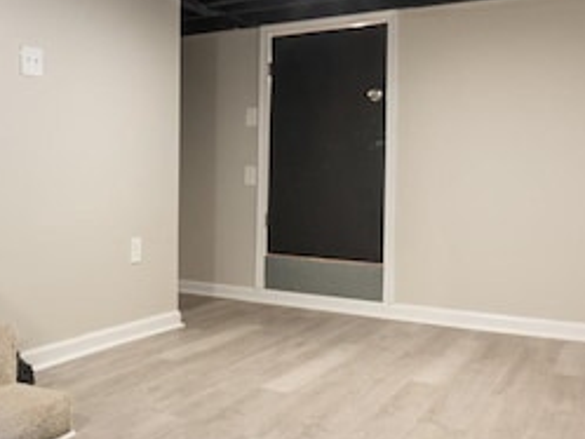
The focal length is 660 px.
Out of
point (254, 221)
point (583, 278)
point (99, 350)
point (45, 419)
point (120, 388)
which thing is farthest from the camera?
point (254, 221)

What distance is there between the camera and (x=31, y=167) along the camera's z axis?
9.68ft

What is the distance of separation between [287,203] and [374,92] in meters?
0.99

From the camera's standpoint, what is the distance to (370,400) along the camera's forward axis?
2.96 m

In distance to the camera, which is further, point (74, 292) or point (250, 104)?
point (250, 104)

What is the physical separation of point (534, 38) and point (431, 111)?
0.70 m

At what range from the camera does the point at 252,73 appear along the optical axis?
16.8ft

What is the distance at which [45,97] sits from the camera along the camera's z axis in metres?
3.02

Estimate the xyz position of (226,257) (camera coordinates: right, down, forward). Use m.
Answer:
(-0.55, 0.29, 5.27)

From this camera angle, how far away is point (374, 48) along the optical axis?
4.73 m

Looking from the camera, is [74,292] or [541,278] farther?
[541,278]

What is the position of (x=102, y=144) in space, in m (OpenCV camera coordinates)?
(-1.03, -0.41, 3.44)

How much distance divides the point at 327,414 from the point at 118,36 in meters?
2.24

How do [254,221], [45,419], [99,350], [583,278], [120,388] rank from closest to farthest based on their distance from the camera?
[45,419] < [120,388] < [99,350] < [583,278] < [254,221]

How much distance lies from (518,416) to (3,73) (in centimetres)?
257

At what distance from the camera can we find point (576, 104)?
4301 mm

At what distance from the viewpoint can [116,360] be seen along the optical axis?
3.29 m

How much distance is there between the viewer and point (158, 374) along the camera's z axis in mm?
3105

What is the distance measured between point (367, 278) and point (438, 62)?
4.92 ft

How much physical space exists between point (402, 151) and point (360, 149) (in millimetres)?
283

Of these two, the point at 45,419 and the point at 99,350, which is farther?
the point at 99,350

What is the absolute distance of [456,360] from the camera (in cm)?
373

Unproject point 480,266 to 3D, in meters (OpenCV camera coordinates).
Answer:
(1.12, 0.29, 4.53)
